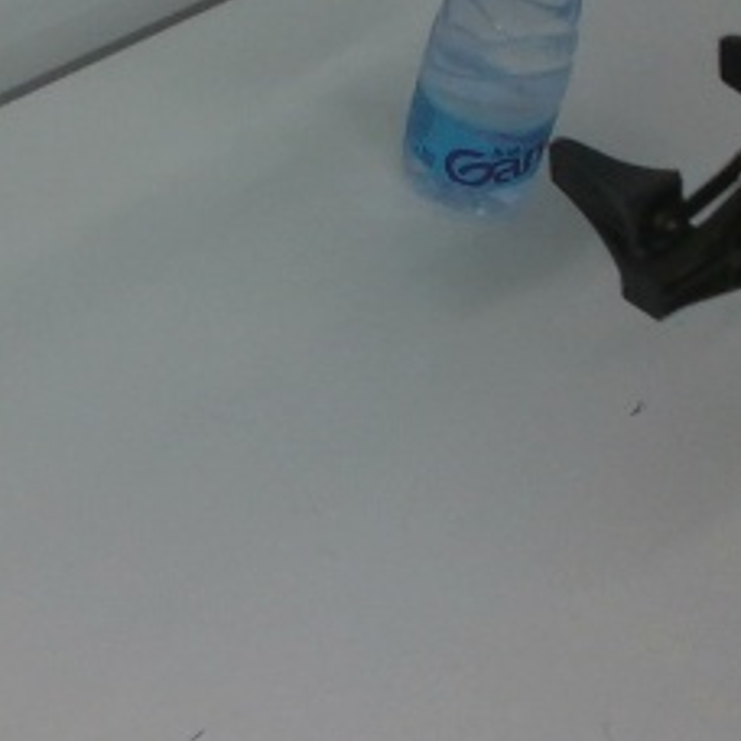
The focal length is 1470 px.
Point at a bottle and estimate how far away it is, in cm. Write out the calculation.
Position in the image: (498, 60)
Edge pixels: (435, 18), (571, 63)
Size in pixels = sqrt((571 - 435)^2 + (63 - 18)^2) = 143 px
True size: about 6.1 cm
Depth = focal length * true size / size in pixels = 1470 * 6.1 / 143 = 62.7 cm
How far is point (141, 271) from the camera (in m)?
0.667
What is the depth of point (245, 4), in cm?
79.0
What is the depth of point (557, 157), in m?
0.593
